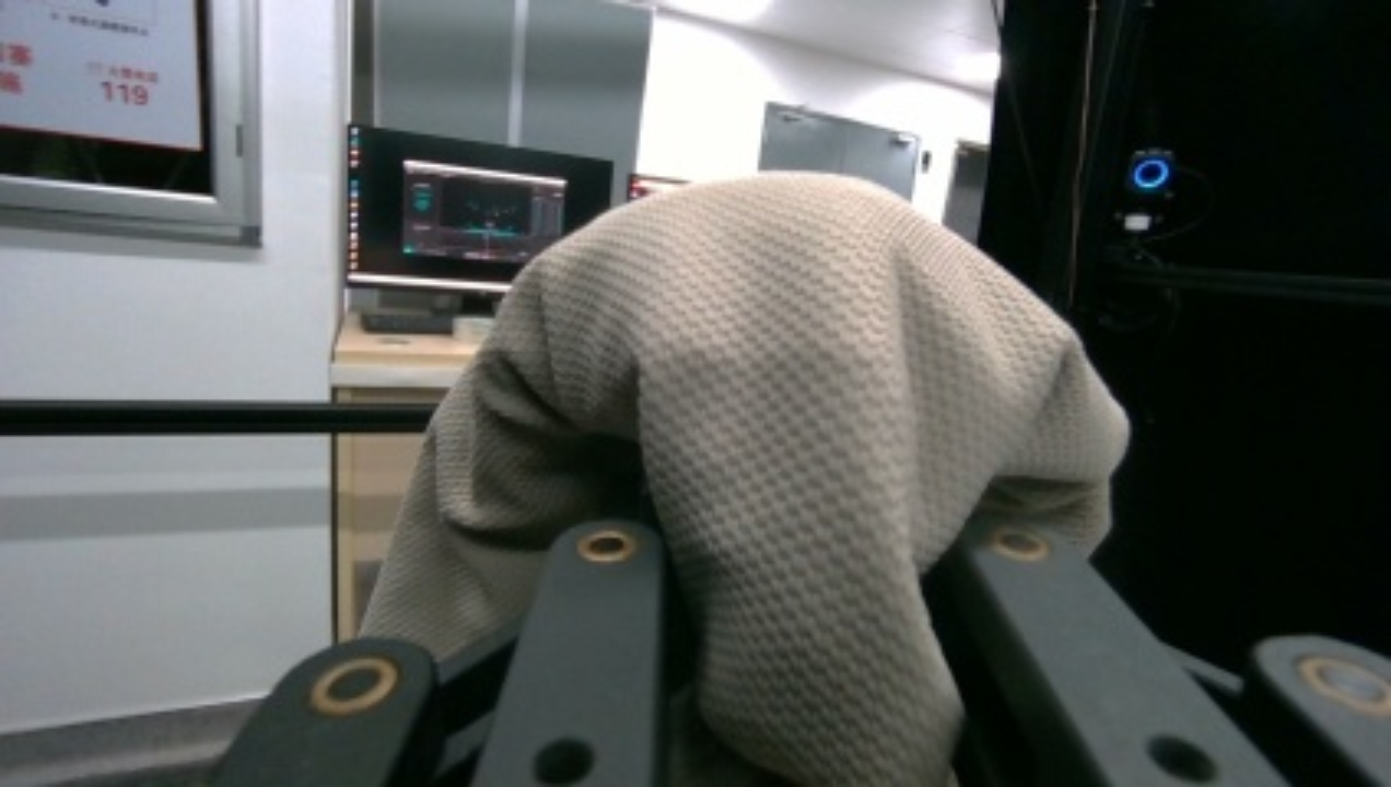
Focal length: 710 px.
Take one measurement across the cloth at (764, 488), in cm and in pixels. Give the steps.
Actual size ~ 5.7 cm
Opposite edges: (699, 679), (868, 186)
Size in pixels = sqrt((868 - 699)**2 + (679 - 186)**2) = 521 px
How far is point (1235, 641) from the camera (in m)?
1.40
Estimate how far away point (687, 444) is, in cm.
7.3
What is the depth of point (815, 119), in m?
5.24
